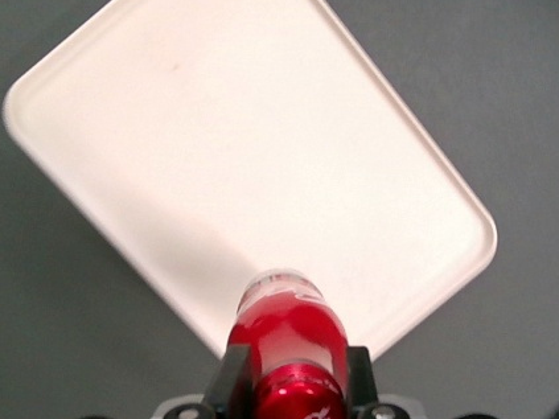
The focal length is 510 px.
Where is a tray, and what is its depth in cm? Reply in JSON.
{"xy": [213, 118], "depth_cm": 41.0}
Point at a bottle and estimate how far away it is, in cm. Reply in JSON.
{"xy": [295, 336], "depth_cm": 16.3}
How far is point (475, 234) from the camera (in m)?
0.450
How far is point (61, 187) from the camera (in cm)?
40.2
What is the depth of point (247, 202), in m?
0.422
